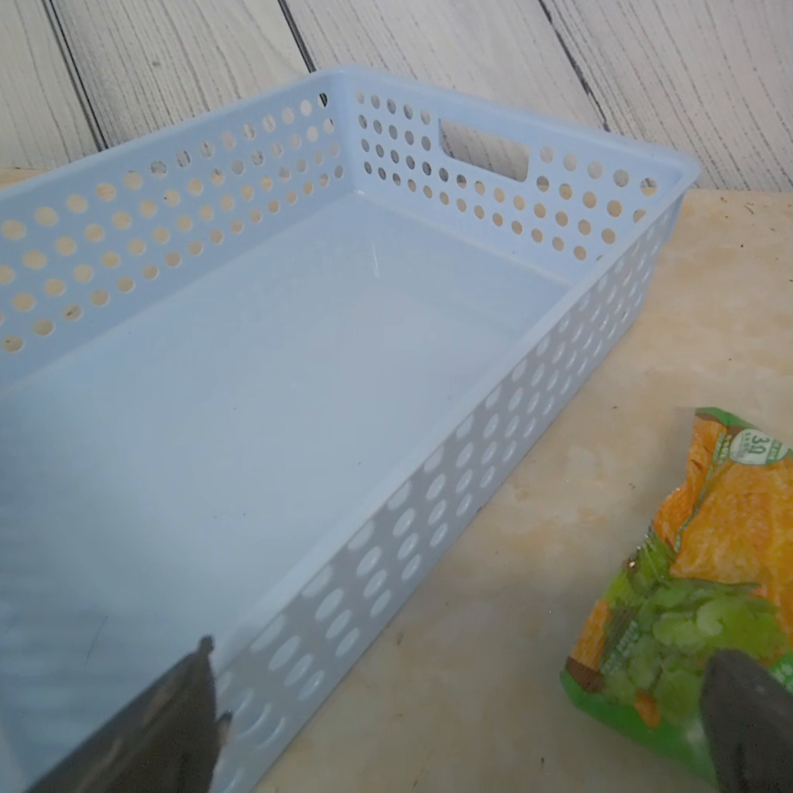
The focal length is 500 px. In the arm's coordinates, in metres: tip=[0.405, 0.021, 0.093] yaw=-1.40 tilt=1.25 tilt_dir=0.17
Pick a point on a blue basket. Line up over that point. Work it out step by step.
Blue basket: at (154, 405)
Going straight down, the gripper lands at: (473, 751)
Offset right in the picture ~ -0.152 m
Offset up in the picture ~ 0.128 m
Picture right, in the arm's axes = (cos(yaw), sin(yaw)) = (cos(-1.40), sin(-1.40)) = (0.170, -0.985)
Picture up, in the arm's axes = (-sin(yaw), cos(yaw)) = (0.985, 0.170)
Move = offset right * picture right + offset up * picture up = -0.152 * (0.170, -0.985) + 0.128 * (0.985, 0.170) = (0.100, 0.171) m
Goal = tip + move = (0.405, 0.021) + (0.100, 0.171) = (0.505, 0.192) m
Length of the move = sqrt(0.100**2 + 0.171**2) = 0.198 m
Lined up before the move (within 0.02 m)? 0.198 >= 0.02, so no
